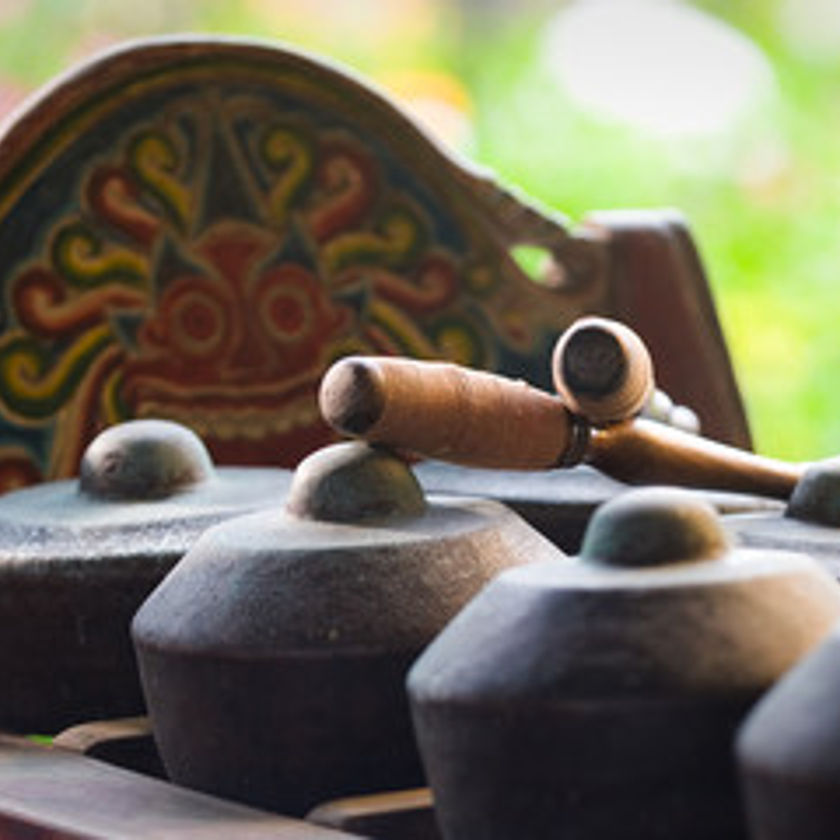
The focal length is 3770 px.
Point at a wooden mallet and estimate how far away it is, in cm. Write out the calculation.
Location: (540, 418)
Edge pixels: (323, 386), (796, 467)
Size in pixels = √((796 − 323)² + (467 − 386)²) = 480 px
Real size ≈ 23.5 cm
Depth = focal length × real size ÷ size in pixels = 3770 × 23.5 ÷ 480 = 184.6 cm
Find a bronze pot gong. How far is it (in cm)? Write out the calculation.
Location: (313, 631)
Edge pixels: (173, 778), (442, 502)
Size in pixels = √((442 − 173)² + (778 − 502)²) = 385 px
Real size ≈ 17.5 cm
Depth = focal length × real size ÷ size in pixels = 3770 × 17.5 ÷ 385 = 171.4 cm
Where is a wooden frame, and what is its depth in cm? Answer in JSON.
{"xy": [110, 323], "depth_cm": 223.2}
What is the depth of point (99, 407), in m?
2.232
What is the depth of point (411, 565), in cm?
171.7
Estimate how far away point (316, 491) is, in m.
1.763
